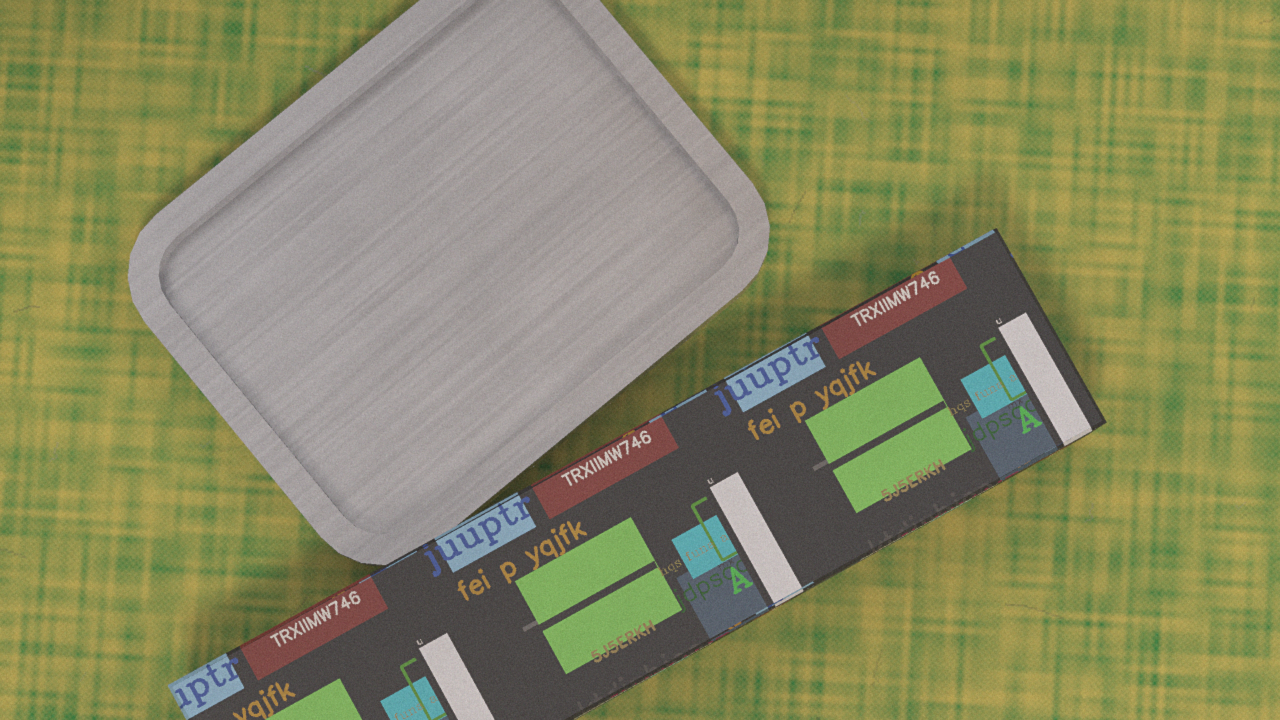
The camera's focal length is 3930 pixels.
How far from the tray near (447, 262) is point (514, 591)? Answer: That's roughly 8.2 cm.
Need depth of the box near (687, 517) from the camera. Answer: I'd say 82.7 cm.
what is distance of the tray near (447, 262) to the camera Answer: Maybe 86.6 cm.
